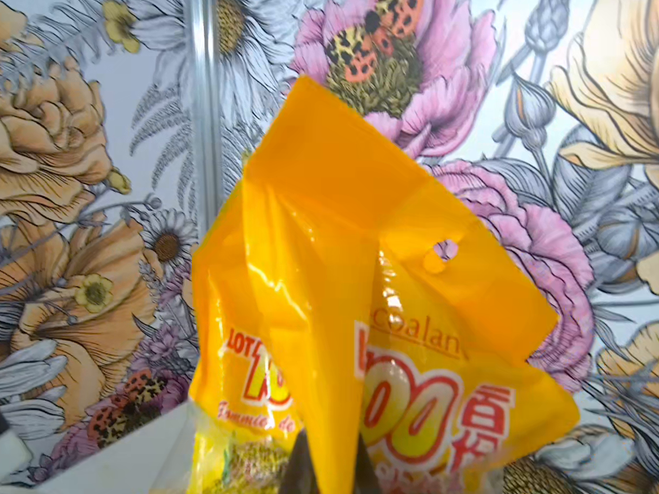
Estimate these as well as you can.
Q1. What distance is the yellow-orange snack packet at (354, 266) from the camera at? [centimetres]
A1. roughly 10.1 centimetres

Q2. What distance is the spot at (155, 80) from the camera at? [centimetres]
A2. roughly 63.5 centimetres

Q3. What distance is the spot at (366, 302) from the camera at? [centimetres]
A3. roughly 9.7 centimetres

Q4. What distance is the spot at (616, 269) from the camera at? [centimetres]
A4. roughly 36.2 centimetres

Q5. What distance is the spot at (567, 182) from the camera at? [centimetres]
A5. roughly 37.6 centimetres

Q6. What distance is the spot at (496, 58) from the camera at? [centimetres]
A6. roughly 40.0 centimetres

